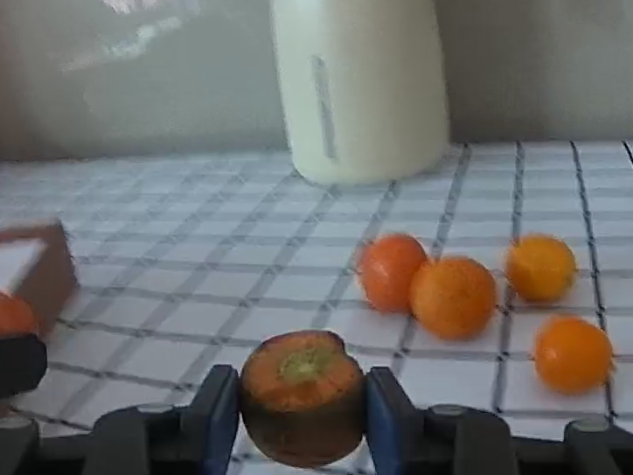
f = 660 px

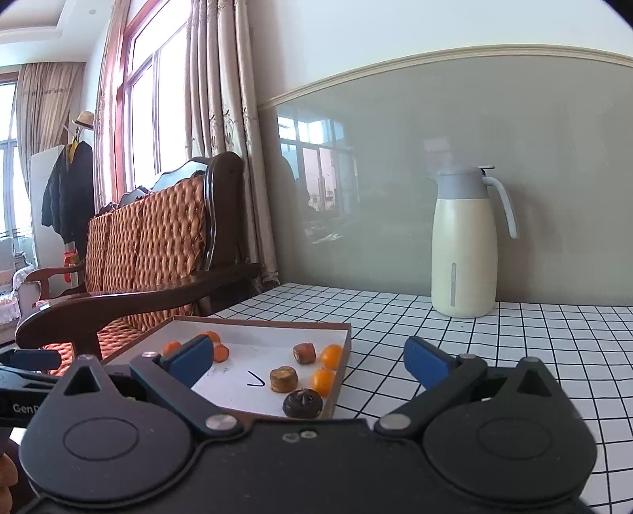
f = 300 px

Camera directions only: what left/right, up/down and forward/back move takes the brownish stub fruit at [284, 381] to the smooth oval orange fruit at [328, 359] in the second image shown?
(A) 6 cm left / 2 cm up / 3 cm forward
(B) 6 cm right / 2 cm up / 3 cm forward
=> B
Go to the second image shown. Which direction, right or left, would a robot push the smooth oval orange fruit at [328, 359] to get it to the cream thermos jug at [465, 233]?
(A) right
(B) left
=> A
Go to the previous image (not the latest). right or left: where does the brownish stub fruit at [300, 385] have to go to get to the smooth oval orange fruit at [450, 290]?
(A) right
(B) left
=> A
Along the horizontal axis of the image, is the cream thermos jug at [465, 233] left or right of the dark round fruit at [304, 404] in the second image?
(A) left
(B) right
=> B
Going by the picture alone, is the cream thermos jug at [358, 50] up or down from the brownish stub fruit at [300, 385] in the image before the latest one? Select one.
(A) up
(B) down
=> A
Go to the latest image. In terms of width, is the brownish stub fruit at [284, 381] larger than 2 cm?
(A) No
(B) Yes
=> B
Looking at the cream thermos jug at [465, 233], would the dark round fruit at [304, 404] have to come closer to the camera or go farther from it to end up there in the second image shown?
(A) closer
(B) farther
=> B
